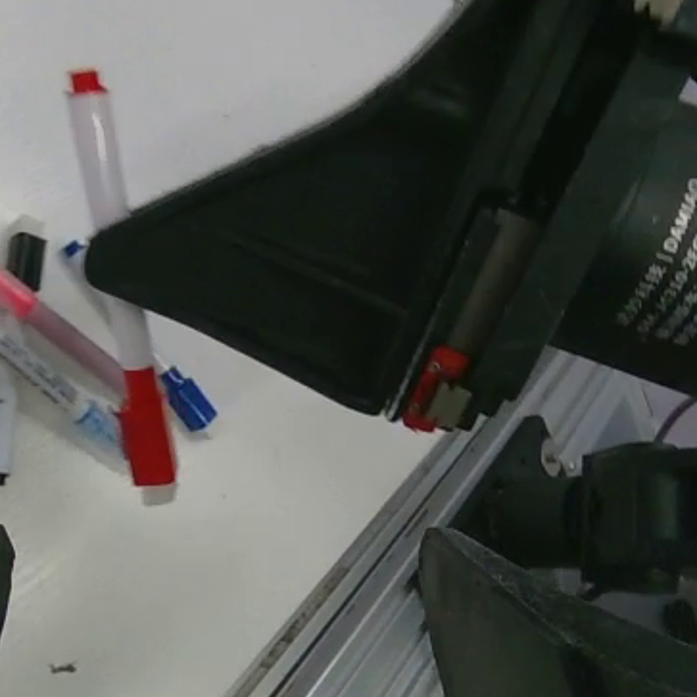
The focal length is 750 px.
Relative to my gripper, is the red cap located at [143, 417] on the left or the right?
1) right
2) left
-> 2
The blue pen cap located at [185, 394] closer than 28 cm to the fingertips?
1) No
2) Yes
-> 2
